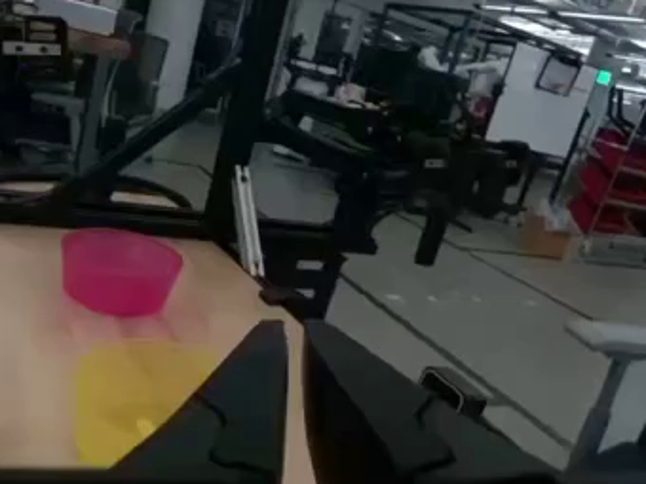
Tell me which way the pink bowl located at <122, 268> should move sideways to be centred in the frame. Right
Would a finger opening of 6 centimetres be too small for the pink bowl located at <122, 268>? Yes
